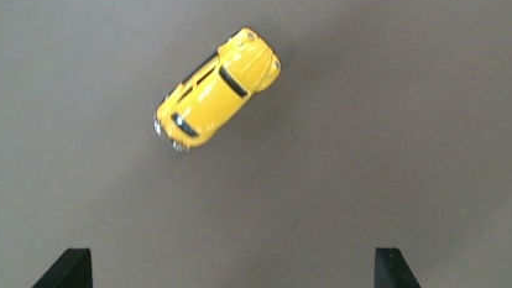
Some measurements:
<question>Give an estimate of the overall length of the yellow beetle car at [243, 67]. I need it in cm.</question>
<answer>10.9 centimeters</answer>
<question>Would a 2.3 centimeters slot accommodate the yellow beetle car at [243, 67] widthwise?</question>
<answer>no</answer>
